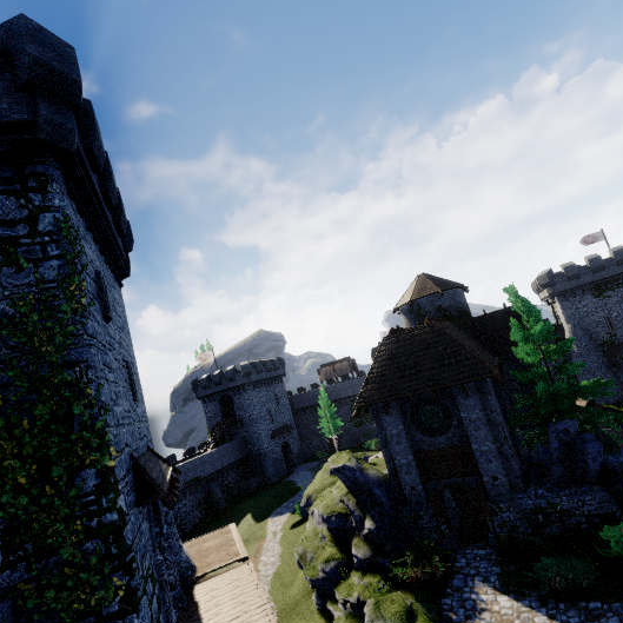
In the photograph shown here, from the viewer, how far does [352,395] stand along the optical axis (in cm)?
6255

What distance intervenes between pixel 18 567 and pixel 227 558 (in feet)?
34.4

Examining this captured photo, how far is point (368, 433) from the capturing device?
56.4 m

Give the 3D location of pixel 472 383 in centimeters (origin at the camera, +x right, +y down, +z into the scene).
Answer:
(753, 340, 1786)

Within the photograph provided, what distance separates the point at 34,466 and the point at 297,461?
183ft

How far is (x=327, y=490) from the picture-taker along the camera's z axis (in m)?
24.5

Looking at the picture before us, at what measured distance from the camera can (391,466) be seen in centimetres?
1949

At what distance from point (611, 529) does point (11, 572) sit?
59.2ft

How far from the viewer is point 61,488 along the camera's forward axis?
7.78 metres

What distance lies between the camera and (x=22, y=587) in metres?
7.27

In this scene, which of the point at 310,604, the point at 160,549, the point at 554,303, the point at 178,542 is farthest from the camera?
the point at 554,303

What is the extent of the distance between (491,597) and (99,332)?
55.6 feet

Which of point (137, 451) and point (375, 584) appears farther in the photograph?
point (375, 584)

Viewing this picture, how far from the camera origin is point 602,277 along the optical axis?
46481 millimetres

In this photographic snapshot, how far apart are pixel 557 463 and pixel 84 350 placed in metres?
18.7

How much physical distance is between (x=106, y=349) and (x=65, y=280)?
2623mm

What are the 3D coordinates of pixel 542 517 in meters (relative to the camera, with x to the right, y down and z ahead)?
(9.80, 8.81, 16.20)

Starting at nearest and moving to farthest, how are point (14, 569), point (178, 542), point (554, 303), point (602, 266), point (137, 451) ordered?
point (14, 569)
point (137, 451)
point (178, 542)
point (602, 266)
point (554, 303)

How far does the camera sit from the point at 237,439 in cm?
5366

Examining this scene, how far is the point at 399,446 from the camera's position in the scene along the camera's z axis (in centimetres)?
1916

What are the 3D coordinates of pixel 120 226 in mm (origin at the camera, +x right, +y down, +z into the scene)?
(-8568, -3769, 16689)

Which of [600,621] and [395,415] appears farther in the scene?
[395,415]

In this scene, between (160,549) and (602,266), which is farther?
(602,266)
